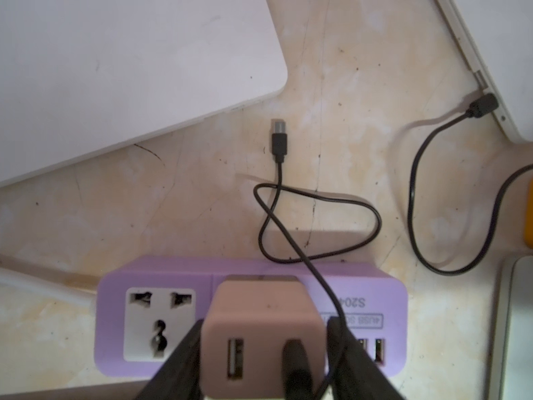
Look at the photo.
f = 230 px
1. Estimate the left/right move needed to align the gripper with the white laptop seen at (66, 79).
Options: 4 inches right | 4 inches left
4 inches left
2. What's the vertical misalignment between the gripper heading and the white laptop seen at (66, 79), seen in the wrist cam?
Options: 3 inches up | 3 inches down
3 inches up
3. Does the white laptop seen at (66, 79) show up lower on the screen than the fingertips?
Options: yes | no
no
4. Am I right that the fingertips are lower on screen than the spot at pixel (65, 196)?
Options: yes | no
yes
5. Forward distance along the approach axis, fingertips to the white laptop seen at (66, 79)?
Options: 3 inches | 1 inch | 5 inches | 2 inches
3 inches
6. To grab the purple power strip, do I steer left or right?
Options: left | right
right
